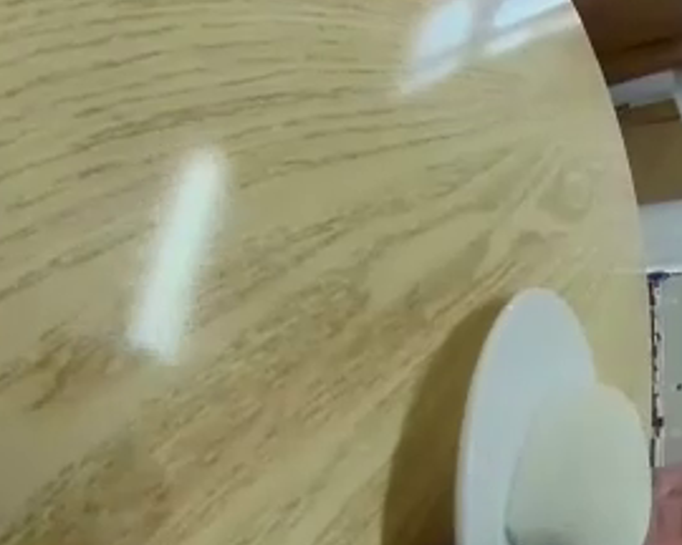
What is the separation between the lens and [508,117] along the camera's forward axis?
14.7cm

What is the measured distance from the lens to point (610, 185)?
0.250m

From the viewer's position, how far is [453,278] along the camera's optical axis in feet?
0.353

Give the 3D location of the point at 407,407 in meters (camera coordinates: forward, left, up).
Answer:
(0.089, -0.015, -0.033)

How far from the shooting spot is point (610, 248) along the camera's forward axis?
230mm

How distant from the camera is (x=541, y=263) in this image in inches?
5.83

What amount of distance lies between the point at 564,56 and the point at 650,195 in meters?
2.090

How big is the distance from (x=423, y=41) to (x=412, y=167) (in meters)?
0.045

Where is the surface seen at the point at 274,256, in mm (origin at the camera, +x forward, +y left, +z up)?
(76, 12, 3)

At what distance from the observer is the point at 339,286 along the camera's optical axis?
0.083m

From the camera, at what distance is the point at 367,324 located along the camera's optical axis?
86 mm

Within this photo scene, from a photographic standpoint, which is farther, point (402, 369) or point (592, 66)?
point (592, 66)

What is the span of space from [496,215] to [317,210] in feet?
0.241

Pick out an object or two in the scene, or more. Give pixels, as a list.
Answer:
- bun [597, 457]

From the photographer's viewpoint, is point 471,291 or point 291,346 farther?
point 471,291

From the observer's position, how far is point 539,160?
16.2 centimetres

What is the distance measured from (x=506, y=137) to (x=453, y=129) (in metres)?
0.038
